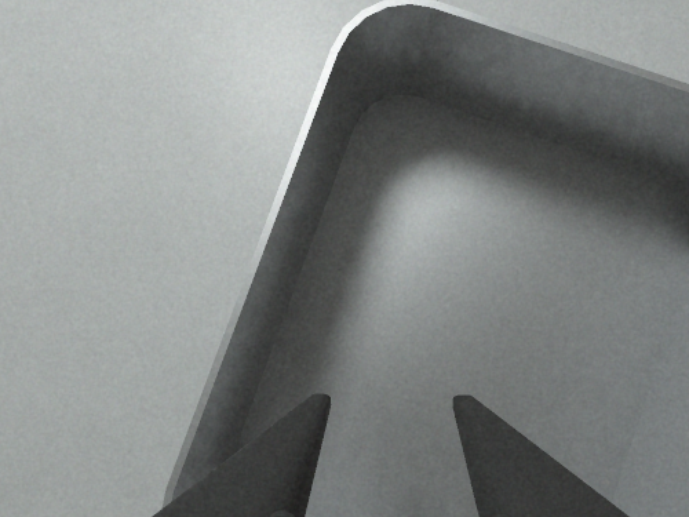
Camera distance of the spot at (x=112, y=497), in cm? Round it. Maybe 26 centimetres.
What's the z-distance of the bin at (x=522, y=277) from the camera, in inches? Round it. About 10 inches.
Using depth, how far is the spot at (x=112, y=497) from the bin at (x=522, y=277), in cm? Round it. Somewhere around 26 centimetres.
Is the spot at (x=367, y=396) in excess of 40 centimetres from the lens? No
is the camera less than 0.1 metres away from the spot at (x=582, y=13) No
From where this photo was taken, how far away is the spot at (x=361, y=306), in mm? About 257 millimetres from the camera.
